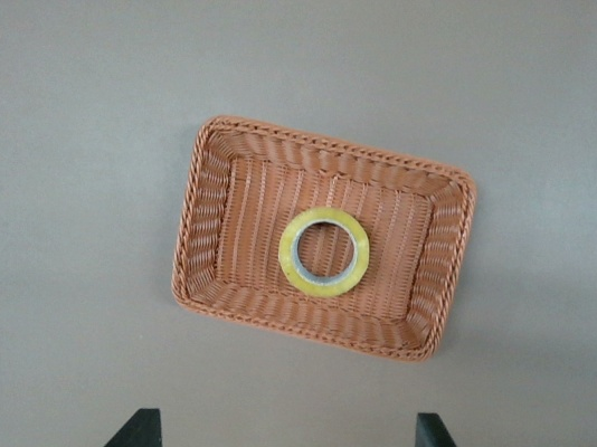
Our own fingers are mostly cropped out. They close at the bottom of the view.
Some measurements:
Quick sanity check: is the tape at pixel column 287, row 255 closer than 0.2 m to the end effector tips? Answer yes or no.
no
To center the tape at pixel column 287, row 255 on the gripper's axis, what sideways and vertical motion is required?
0.026 m to the left, 0.051 m up
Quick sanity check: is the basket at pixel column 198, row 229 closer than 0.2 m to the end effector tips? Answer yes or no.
no
